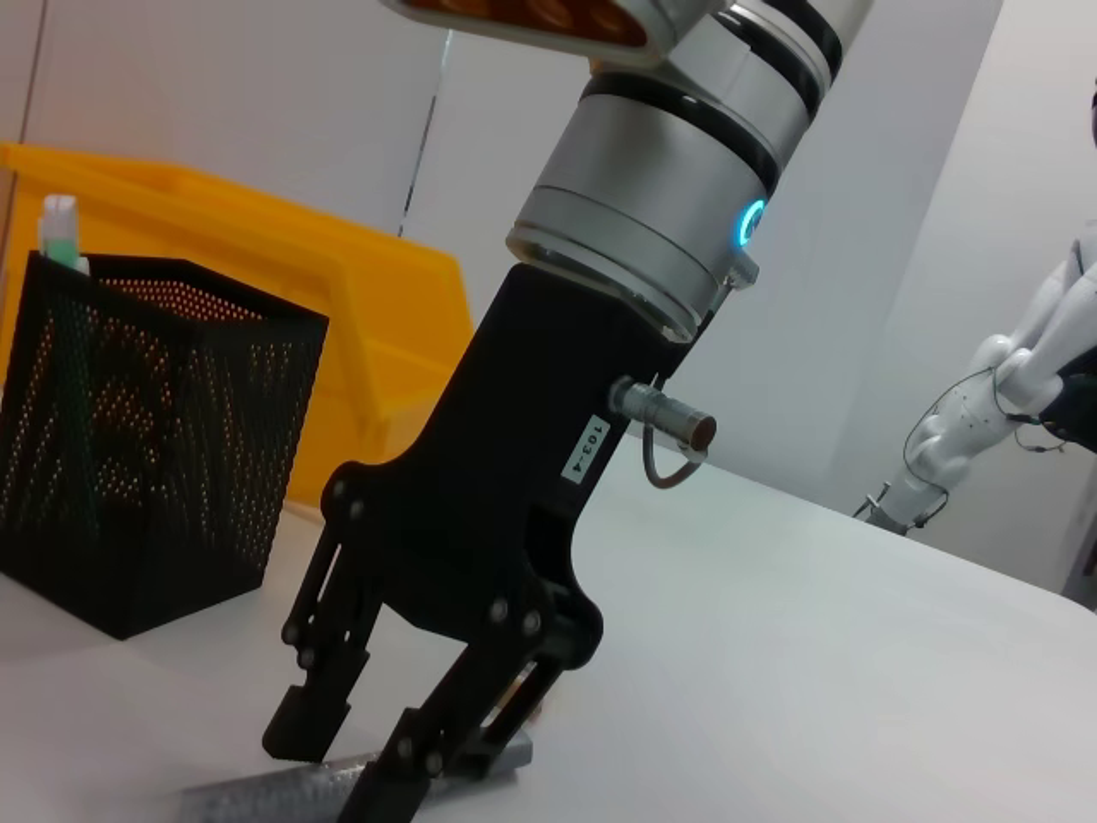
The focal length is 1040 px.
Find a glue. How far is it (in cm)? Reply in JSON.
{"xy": [60, 232], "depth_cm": 33.8}
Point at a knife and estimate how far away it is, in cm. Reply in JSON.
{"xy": [259, 798], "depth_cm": 26.7}
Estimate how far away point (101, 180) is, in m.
0.48
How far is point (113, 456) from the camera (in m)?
0.33
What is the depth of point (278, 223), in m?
0.60
